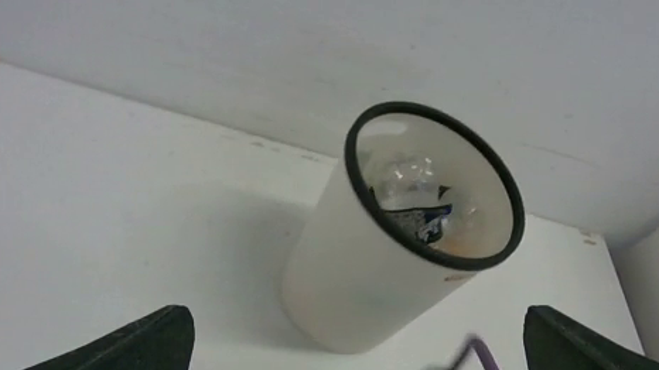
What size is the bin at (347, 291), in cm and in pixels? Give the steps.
Physical size ≈ 27.7 cm
Opposite edges: (281, 286), (492, 148)
Apparent size = √((492 - 281)² + (286 - 148)²) = 252 px
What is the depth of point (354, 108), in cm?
75.2
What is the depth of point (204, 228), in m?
0.654
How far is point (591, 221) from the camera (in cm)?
101.6
